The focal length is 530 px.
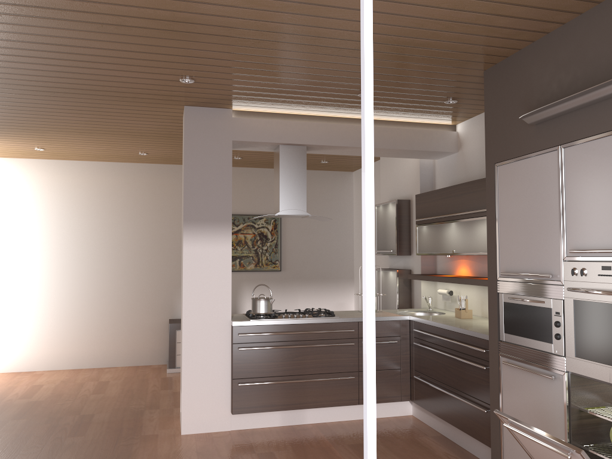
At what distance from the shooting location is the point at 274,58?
133 inches

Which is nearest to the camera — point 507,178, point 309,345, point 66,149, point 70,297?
point 507,178

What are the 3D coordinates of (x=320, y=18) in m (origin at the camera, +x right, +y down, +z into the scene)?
(0.07, -1.12, 2.80)

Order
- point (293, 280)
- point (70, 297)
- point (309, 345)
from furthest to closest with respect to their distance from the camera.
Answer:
point (293, 280)
point (70, 297)
point (309, 345)

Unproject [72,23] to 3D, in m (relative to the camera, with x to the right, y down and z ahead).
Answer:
(-1.26, -1.11, 2.86)

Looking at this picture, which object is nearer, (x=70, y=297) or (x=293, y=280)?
(x=70, y=297)

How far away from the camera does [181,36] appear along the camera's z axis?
9.93 ft

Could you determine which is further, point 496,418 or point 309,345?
point 309,345

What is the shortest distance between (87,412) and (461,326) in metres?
3.47

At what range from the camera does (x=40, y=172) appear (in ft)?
22.4

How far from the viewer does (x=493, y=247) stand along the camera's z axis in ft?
11.4

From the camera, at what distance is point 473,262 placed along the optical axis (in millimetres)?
4781

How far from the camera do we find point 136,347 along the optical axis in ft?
23.0

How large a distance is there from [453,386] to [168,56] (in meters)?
3.10

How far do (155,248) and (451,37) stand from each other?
204 inches

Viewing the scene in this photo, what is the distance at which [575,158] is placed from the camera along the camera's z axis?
280 cm

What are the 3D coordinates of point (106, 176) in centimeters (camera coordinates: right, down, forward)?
(-264, -71, 703)

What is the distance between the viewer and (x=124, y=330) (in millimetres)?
6988

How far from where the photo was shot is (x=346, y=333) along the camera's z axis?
4606 millimetres

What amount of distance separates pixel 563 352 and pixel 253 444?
237 centimetres

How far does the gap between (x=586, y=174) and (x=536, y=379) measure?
3.98 ft

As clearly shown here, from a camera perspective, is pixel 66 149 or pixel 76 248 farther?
pixel 76 248

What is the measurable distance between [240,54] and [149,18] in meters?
0.65
